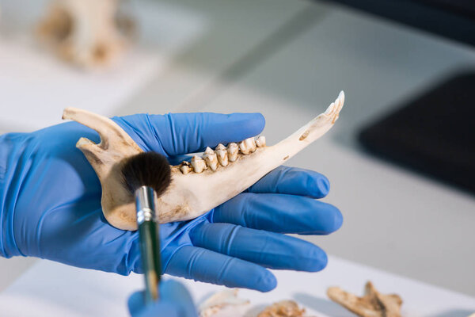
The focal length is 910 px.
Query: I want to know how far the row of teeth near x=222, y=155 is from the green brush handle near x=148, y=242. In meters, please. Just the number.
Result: 0.101
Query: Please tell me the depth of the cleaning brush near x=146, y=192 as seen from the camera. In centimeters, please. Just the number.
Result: 49.2
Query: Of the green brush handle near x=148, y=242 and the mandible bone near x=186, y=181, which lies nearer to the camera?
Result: green brush handle
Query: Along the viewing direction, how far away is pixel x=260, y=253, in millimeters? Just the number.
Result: 530
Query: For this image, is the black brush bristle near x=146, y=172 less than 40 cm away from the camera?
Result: No.
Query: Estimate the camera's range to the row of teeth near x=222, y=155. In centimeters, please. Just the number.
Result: 54.8
